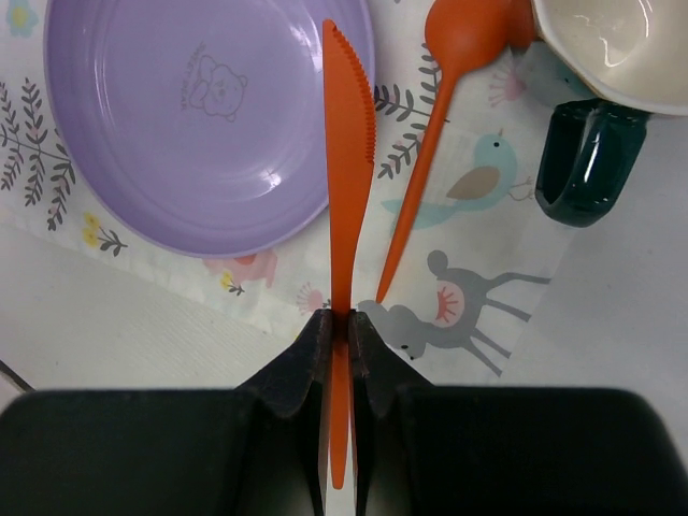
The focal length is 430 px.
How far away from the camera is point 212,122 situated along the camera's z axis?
0.827 ft

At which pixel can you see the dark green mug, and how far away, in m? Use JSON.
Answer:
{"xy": [602, 43], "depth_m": 0.197}

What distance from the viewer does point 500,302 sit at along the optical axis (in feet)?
0.784

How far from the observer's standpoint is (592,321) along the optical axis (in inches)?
9.05

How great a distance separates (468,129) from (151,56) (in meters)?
0.190

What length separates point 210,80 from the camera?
24.6 cm

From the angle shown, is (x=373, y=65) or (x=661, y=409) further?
(x=373, y=65)

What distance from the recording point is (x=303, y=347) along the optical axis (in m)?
0.103

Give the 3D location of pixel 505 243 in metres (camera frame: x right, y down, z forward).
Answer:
(0.090, -0.007, 0.230)

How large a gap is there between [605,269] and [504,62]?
0.391ft

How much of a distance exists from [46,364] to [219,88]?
0.274 m

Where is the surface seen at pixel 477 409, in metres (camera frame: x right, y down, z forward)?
(0.011, 0.012, 0.033)

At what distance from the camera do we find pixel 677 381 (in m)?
0.227

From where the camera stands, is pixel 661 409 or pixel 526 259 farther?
pixel 526 259

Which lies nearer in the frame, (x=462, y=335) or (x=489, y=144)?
(x=489, y=144)

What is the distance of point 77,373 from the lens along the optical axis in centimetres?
34.0

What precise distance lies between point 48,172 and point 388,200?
237 millimetres

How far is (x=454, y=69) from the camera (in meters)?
0.207
